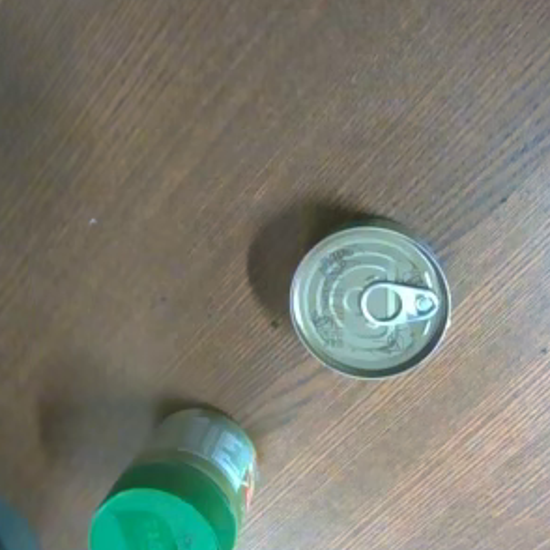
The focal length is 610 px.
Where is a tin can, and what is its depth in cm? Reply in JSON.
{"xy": [369, 300], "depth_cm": 29.1}
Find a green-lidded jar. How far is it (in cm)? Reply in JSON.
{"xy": [169, 515], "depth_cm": 27.3}
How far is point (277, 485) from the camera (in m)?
0.352
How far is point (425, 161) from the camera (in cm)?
30.5
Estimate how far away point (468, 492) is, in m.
0.330
